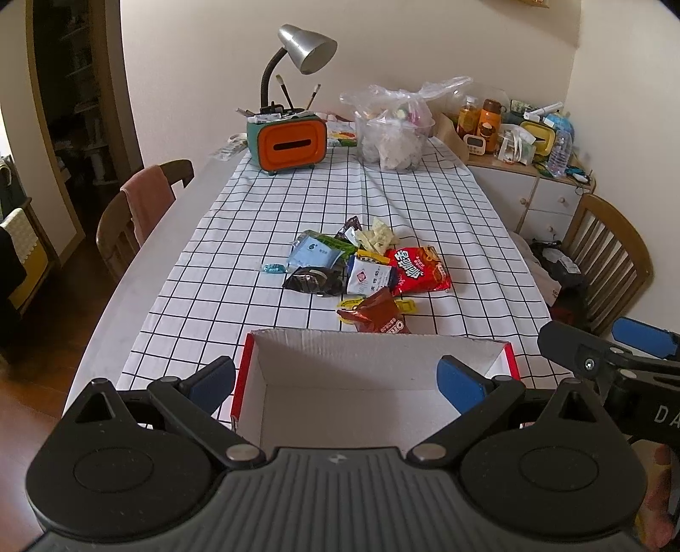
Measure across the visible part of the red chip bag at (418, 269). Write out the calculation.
Physical size ≈ 7.6 cm
Edge pixels: (416, 247), (421, 292)
Size in the image = sqrt((421 - 416)^2 + (292 - 247)^2) = 45 px
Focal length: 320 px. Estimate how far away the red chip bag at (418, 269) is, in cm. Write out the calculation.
Depth = focal length * physical size / size in the image = 320 * 7.6 / 45 = 54.0 cm
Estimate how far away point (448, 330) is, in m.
0.447
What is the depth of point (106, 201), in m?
2.264
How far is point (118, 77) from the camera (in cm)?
173.6
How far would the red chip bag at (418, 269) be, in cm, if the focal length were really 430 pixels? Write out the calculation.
Depth = focal length * physical size / size in the image = 430 * 7.6 / 45 = 72.6 cm
